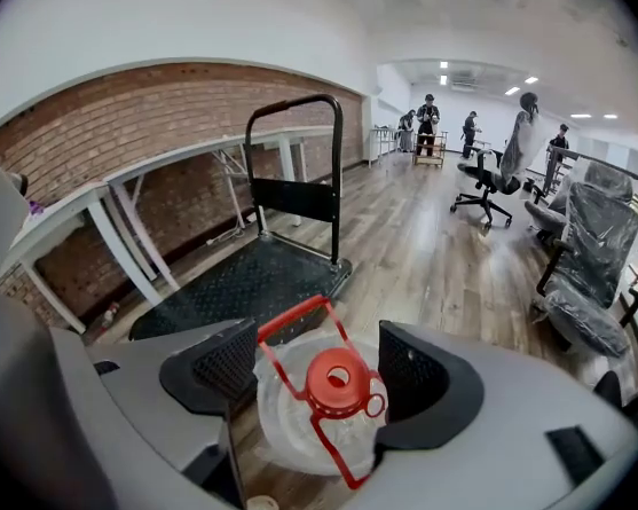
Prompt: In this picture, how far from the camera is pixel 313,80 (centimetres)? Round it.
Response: Roughly 154 cm.

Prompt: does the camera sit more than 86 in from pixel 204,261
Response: No.

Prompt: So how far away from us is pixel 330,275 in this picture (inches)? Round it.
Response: Roughly 28 in.

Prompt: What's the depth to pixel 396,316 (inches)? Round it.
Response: Roughly 28 in.

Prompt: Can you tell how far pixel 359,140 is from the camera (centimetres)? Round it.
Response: Roughly 294 cm.

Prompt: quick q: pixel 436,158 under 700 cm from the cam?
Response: Yes.

